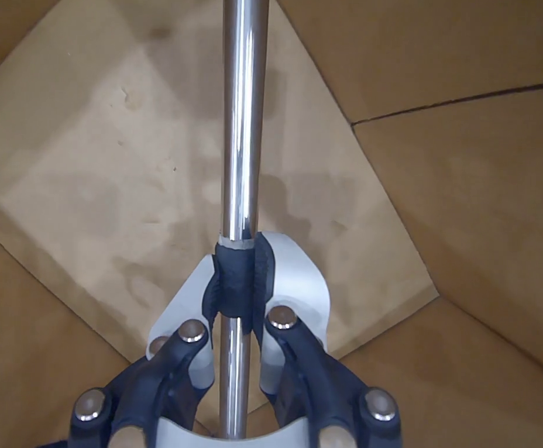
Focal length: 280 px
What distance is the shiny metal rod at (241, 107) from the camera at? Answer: 0.104 m
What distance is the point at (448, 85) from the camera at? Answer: 0.091 m
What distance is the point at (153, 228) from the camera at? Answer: 0.171 m
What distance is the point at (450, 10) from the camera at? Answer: 0.074 m
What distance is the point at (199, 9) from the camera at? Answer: 0.147 m
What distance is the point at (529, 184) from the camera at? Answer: 0.087 m
